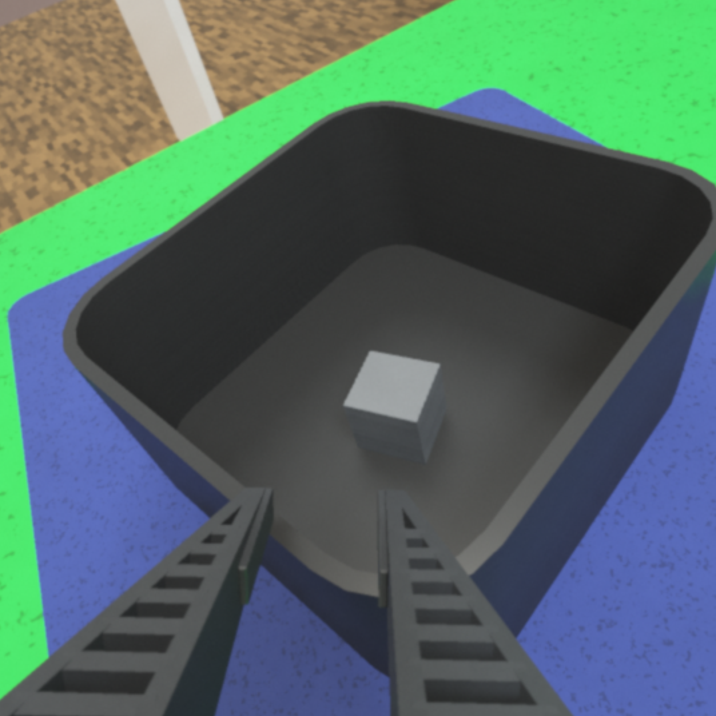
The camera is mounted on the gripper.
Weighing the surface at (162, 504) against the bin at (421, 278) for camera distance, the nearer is the surface at (162, 504).
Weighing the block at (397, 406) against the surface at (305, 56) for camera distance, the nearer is the block at (397, 406).
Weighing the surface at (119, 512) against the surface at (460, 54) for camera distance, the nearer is the surface at (119, 512).
